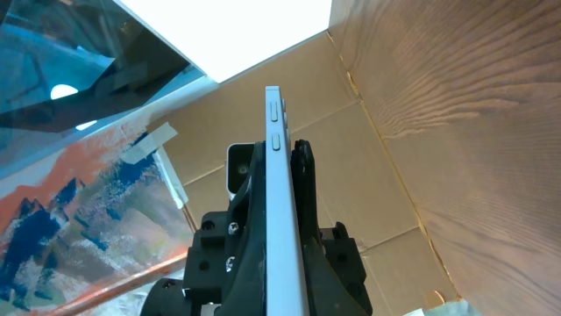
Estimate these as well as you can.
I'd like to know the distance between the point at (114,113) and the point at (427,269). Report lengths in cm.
101.7 cm.
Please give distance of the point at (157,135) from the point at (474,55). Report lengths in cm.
78.7 cm.
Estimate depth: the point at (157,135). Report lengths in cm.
84.2 cm.
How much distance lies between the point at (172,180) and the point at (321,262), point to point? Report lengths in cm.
82.7 cm.
